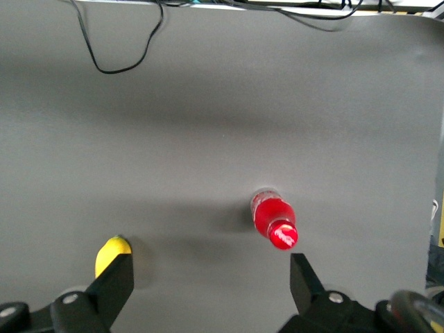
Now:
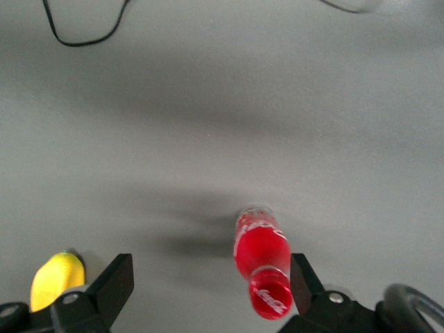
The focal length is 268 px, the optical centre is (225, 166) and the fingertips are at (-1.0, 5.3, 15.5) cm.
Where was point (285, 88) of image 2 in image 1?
[281, 94]
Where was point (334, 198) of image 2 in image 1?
[326, 178]
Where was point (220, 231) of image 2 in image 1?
[238, 211]
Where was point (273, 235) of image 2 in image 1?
[281, 202]
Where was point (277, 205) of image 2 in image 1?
[282, 186]
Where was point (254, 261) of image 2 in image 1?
[269, 218]
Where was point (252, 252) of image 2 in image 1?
[266, 213]
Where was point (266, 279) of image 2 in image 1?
[279, 225]
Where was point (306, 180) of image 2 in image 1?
[303, 165]
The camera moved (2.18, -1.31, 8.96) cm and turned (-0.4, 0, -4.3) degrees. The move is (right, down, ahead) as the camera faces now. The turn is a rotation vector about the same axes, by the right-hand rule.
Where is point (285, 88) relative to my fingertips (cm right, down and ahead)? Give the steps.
In image 1: (281, 94)
Lens distortion: small
Corrected for the turn = (281, 94) rotated by (0.4, 0, 4.3) degrees = (286, 96)
Parallax in y = 96 - 88 = 8 px, too small to triangulate
Depth by eye ≈ 33.7 cm
Right of the camera = (x - centre x) · depth / focal length = (285 - 225) · 33.7 / 268 = 7.5 cm
Down from the camera = (y - centre y) · depth / focal length = (88 - 166) · 33.7 / 268 = -9.8 cm
From the fingertips = (right, down, depth) - fingertips = (7.5, -9.8, 33.7) - (-1.0, 5.3, 15.5) = (8.5, -15.1, 18.2) cm
Would closing now pinch that exact spot? no
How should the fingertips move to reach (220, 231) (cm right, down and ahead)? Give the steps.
In image 1: (238, 211)
Lens distortion: small
Corrected for the turn = (238, 211) rotated by (0.4, 0, 4.3) degrees = (235, 210)
Parallax in y = 210 - 231 = -21 px
Pixels from centre = 210 - 166 = 44 px
Depth = (focal length · move down - pixels from centre · move ahead) / parallax = (268 · (-1.31) - 44 · 8.96) / (-21) = (-351.08 - 394.24) / (-21) = -745.32 / (-21) = 35.5 cm
Right of the camera = (x - centre x) · depth / focal length = (220 - 225) · 35.5 / 268 = -0.7 cm
Down from the camera = (y - centre y) · depth / focal length = (231 - 166) · 35.5 / 268 = 8.6 cm
From the fingertips = (right, down, depth) - fingertips = (-0.7, 8.6, 35.5) - (-1.0, 5.3, 15.5) = (0.3, 3.3, 20.0) cm
Would closing now pinch that exact spot? no
